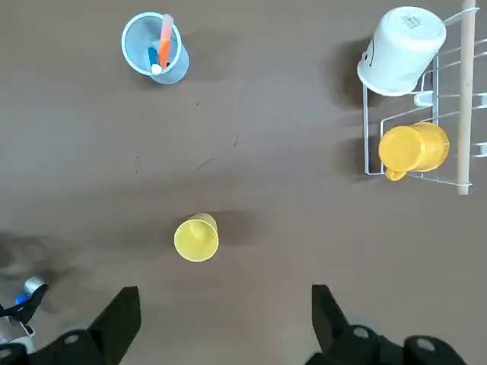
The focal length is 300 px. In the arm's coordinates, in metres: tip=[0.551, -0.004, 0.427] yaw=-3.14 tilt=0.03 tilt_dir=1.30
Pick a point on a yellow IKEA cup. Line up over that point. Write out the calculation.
Yellow IKEA cup: pixel (416, 147)
Where the gripper would land: (242, 179)
Gap right in the picture ≈ 0.240 m
Gap up in the picture ≈ 0.065 m
Picture right, in the arm's axes = (cos(yaw), sin(yaw)) = (cos(-3.14), sin(-3.14)) = (-1.000, -0.002)
Picture up, in the arm's axes = (-sin(yaw), cos(yaw)) = (0.002, -1.000)
Move = gap right × picture right + gap up × picture up = 0.240 × (-1.000, -0.002) + 0.065 × (0.002, -1.000) = (-0.240, -0.065) m
Target = tip + move = (0.551, -0.004) + (-0.240, -0.065) = (0.311, -0.069) m
Length of the move = √((-0.240)² + (-0.065)²) = 0.249 m
Already lined up (within 0.02 m)? 0.249 ≥ 0.02, so no
